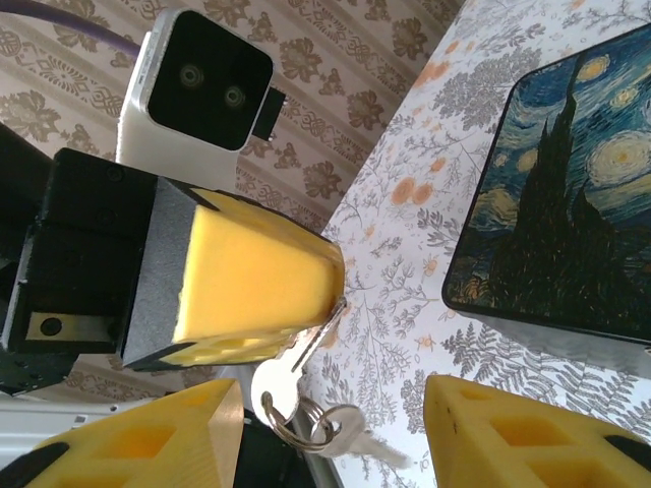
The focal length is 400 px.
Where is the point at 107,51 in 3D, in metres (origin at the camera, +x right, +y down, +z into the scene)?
(-0.303, -0.263, 0.538)

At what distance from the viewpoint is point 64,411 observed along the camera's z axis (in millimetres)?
351

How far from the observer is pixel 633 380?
0.22 metres

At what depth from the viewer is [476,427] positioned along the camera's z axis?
6.6 cm

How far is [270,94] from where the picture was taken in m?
0.17

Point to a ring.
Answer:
(296, 421)

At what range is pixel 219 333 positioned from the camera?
0.09 metres

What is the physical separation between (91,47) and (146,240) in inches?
21.73

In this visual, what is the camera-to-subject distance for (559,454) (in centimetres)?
5.9

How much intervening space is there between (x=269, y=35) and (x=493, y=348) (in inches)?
21.46

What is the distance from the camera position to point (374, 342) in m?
0.41

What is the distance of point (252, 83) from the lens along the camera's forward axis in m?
0.16

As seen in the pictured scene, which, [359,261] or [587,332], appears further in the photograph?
[359,261]

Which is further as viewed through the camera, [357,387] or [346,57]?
[346,57]

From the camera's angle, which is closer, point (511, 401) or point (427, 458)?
point (511, 401)

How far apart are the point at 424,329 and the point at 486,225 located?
15.1 centimetres

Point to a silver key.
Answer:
(277, 379)

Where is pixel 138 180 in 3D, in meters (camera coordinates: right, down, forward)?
(-0.065, -0.022, 0.136)

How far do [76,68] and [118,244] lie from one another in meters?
0.54
